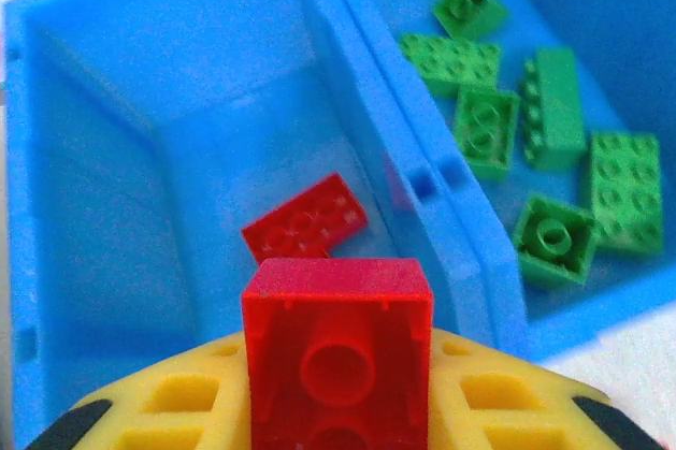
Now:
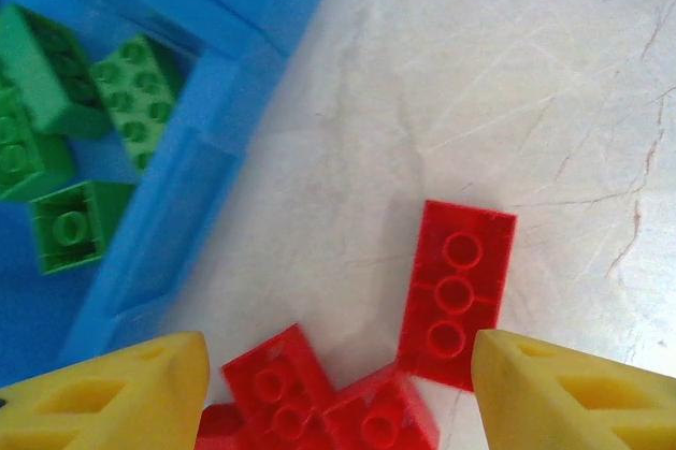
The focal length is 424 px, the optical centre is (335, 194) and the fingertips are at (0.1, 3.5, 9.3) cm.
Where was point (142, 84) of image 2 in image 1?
[635, 169]
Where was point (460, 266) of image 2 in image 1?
out of view
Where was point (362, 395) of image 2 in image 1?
out of view
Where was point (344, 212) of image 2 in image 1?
out of view
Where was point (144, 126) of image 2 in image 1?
[620, 199]
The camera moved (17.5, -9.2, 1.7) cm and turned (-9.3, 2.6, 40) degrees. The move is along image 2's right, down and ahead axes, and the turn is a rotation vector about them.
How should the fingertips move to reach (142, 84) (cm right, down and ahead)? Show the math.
In image 1: (635, 169)
Lens distortion: small
With the camera's turn undone = (635, 169) rotated by (9.3, -2.6, -40) degrees = (514, -83)
Parallax in x = 514 − 142 = 372 px
Pixels from centre = 514 − 335 = 179 px
Depth = (focal length × move right − pixels from centre × move ahead) ÷ parallax = (424 × 17.5 − 179 × 1.7) ÷ 372 = (7420 − 304.3) ÷ 372 = 7115.7 ÷ 372 = 19.1 cm
Right of the camera = (x − centre x) × depth ÷ focal length = (142 − 335) × 19.1 ÷ 424 = -8.7 cm
Down from the camera = (y − centre y) × depth ÷ focal length = (84 − 194) × 19.1 ÷ 424 = -5.0 cm
Offset = (right, down, depth) − fingertips = (-8.7, -5.0, 19.1) − (0.1, 3.5, 9.3) = (-8.8, -8.5, 9.8) cm
Is that point where the fingertips would close? no
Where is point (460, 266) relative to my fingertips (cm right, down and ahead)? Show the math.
In image 1: out of view, so can't triangulate
Estimated depth ≈ 14.8 cm
Right of the camera = (x − centre x) × depth ÷ focal length = (460 − 335) × 14.8 ÷ 424 = 4.4 cm
Down from the camera = (y − centre y) × depth ÷ focal length = (266 − 194) × 14.8 ÷ 424 = 2.5 cm
Offset = (right, down, depth) − fingertips = (4.4, 2.5, 14.8) − (0.1, 3.5, 9.3) = (4.3, -1.0, 5.5) cm
Is that point where the fingertips would close? no
